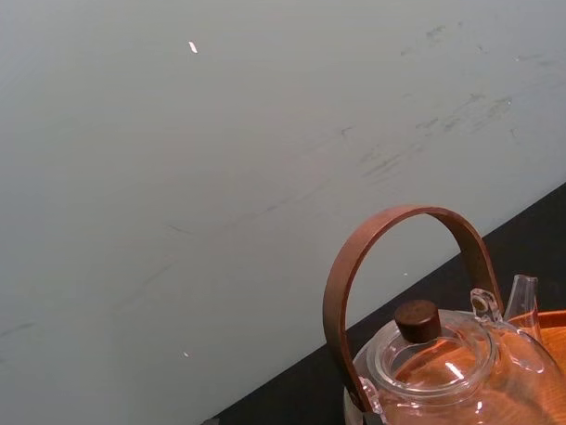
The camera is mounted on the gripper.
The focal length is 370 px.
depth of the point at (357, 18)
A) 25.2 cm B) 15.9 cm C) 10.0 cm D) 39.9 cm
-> D
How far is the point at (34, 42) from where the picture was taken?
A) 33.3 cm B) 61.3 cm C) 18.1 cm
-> A
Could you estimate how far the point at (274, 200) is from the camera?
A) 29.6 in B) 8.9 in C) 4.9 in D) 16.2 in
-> D
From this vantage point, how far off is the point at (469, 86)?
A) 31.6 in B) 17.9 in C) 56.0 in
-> B
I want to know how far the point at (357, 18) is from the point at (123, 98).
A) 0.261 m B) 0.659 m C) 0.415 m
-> A
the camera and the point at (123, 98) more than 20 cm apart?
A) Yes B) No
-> A
